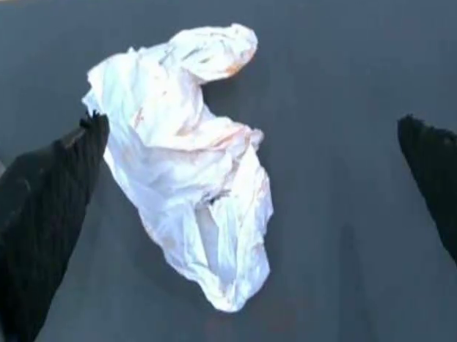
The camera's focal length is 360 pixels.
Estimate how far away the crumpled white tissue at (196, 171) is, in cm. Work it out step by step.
True size ≈ 5.4 cm
Opposite edges: (114, 179), (262, 165)
Size in the image = √((262 - 114)² + (179 - 165)²) = 149 px
Distance = focal length · true size / size in the image = 360 · 5.4 / 149 = 13.0 cm
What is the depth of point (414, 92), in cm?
17.5
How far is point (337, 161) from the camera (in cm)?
15.8
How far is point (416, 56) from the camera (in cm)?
18.6
